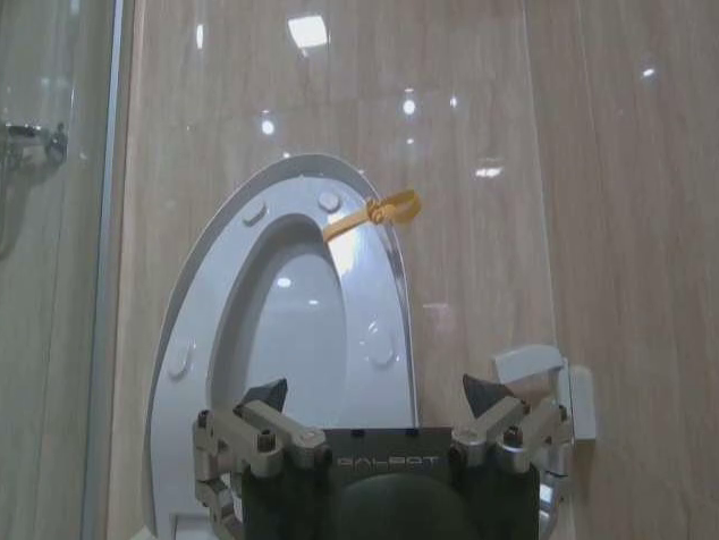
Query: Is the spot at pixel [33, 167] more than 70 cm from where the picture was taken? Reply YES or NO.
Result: YES
